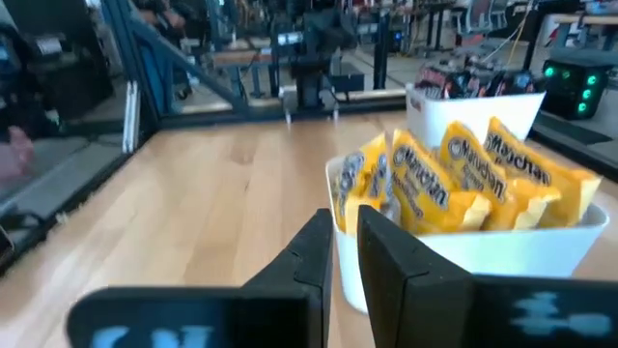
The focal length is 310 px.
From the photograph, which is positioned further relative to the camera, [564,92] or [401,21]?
[401,21]

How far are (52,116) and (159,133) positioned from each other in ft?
0.78

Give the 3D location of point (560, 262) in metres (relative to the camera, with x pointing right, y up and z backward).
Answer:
(0.177, -0.063, -0.220)

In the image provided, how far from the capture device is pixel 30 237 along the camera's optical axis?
367 mm

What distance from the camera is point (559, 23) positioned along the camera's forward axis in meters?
3.03

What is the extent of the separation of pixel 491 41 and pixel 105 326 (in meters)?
5.41

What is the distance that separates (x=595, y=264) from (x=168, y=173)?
21.38 inches

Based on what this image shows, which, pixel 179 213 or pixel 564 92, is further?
pixel 564 92

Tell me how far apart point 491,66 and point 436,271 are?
0.57m

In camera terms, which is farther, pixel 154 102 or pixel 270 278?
pixel 154 102

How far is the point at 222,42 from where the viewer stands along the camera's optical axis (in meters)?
2.10

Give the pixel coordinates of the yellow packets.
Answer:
(454, 179)

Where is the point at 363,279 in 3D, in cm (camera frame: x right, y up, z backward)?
(1.7, -3.2, -9.5)

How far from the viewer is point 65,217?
409 mm

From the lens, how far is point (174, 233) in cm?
36.6

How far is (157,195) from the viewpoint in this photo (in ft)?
1.47

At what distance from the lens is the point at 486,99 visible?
1.559 feet

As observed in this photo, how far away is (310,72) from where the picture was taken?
666 mm
